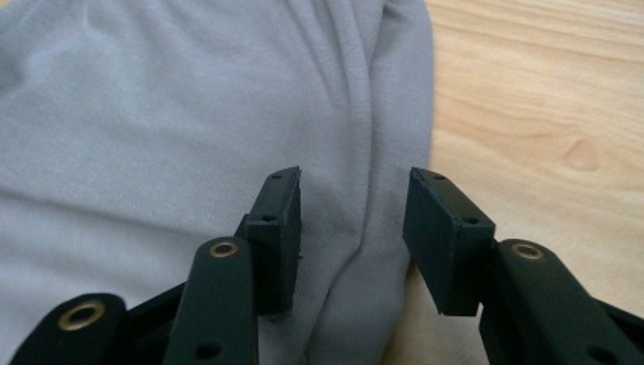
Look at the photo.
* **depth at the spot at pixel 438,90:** 138 millimetres.
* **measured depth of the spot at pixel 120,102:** 128 millimetres.
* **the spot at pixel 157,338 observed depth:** 62 millimetres.
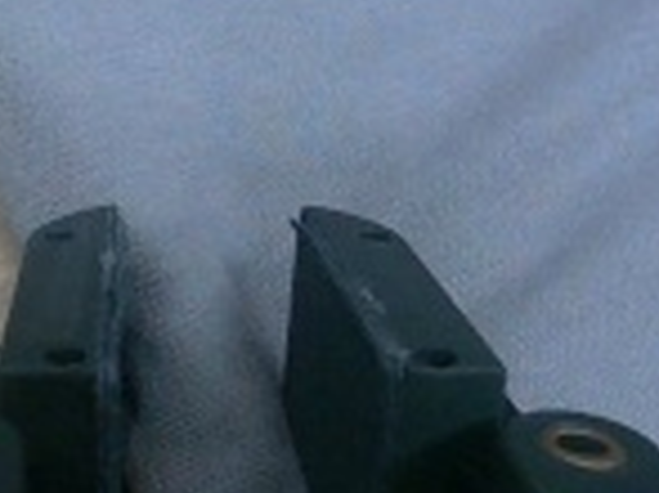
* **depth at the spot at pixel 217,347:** 99 millimetres.
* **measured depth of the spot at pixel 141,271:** 102 millimetres.
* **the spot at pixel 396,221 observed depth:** 113 millimetres.
